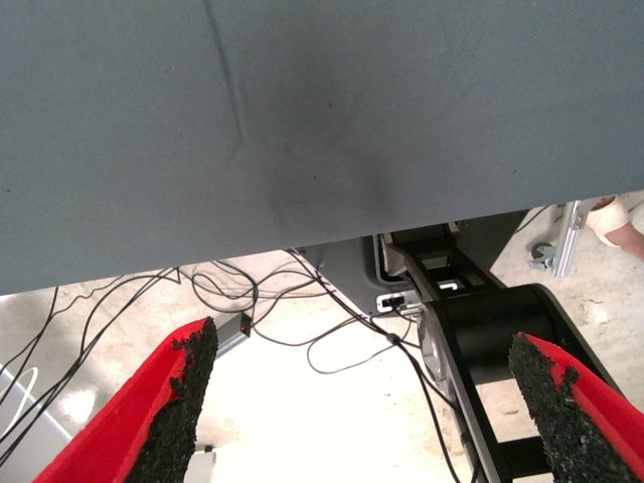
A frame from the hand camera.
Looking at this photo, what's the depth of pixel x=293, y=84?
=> 7.3 in.
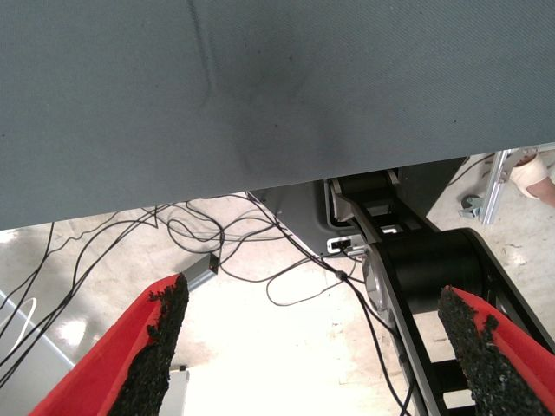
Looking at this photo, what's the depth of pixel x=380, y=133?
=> 8.4 in.
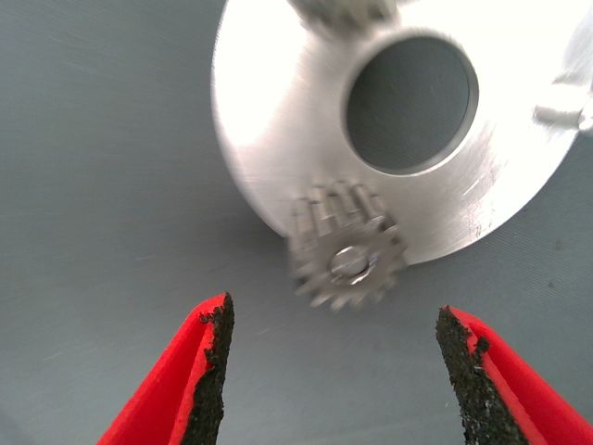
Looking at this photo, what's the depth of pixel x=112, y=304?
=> 6.5 in.
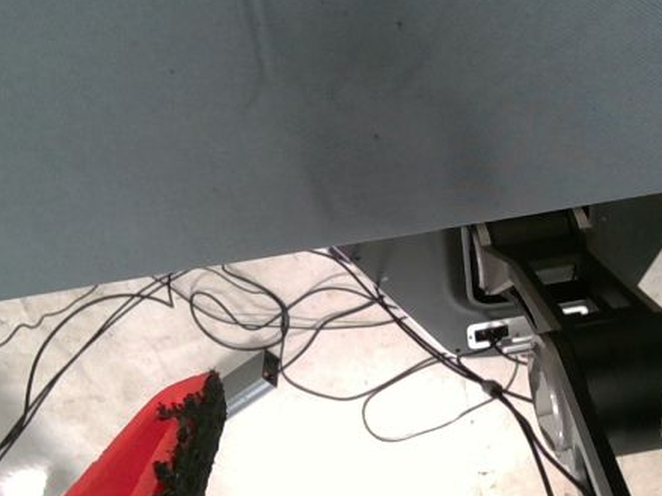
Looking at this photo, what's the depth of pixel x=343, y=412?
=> 61.0 in.
